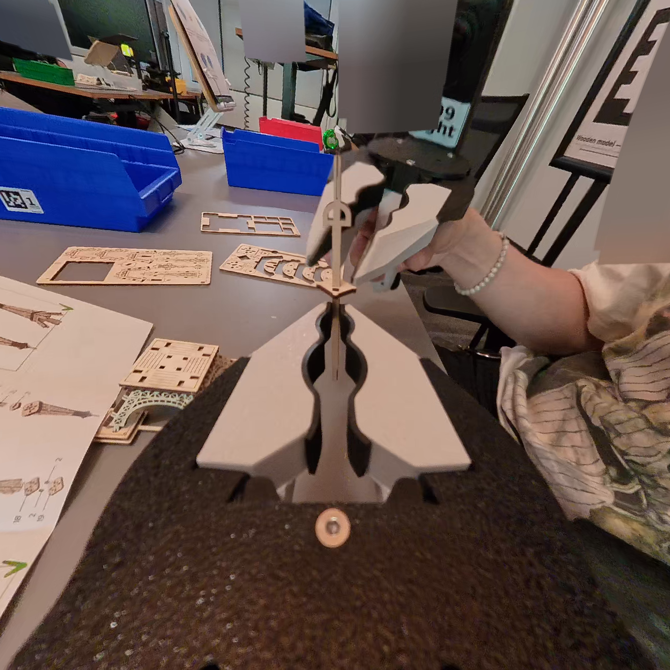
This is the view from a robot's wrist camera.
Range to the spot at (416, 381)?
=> 8.7 cm.
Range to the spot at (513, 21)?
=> 278.5 cm.
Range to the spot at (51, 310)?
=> 22.6 cm.
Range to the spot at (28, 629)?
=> 12.1 cm.
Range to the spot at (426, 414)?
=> 7.6 cm.
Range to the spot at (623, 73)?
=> 51.4 cm.
